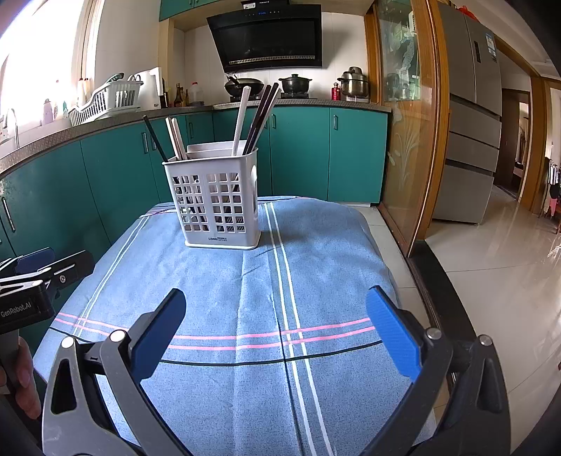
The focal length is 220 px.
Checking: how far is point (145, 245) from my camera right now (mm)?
373 mm

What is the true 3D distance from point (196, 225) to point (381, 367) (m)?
0.336 m

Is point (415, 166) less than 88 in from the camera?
yep

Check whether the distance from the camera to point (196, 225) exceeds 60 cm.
nope

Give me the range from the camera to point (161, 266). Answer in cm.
32.0 cm

